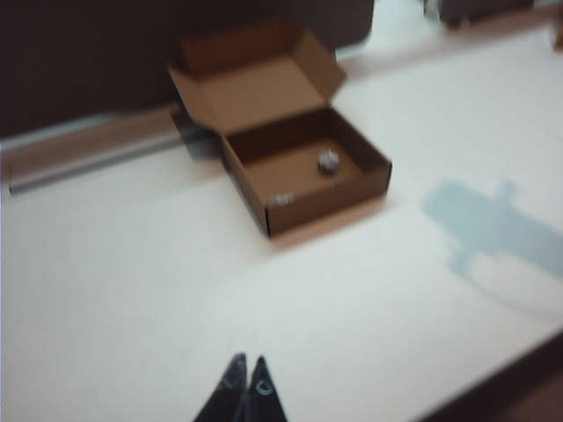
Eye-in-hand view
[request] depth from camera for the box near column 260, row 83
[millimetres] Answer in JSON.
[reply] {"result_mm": 737}
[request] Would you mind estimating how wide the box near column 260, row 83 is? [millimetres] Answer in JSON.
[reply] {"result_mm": 233}
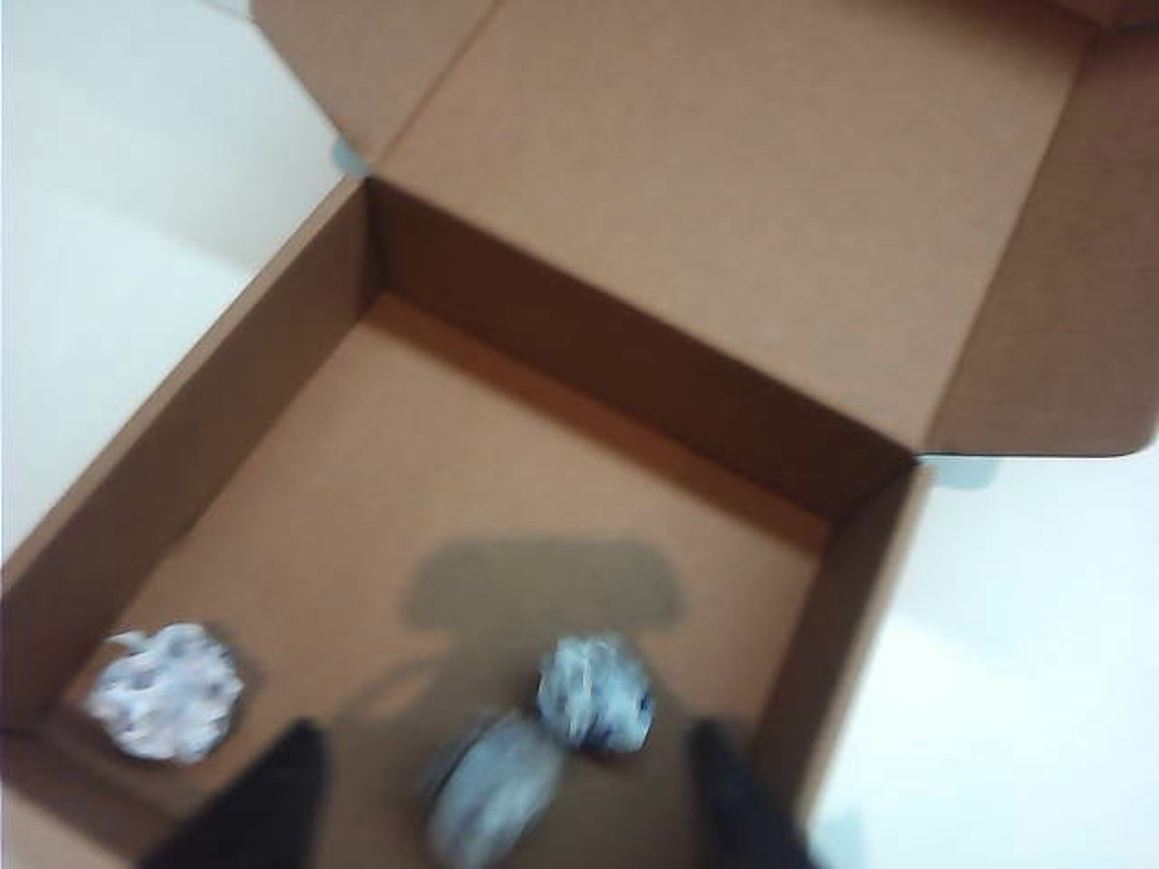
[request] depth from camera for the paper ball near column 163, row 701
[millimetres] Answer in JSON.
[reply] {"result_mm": 223}
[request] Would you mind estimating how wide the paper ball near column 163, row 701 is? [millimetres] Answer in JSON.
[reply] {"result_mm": 35}
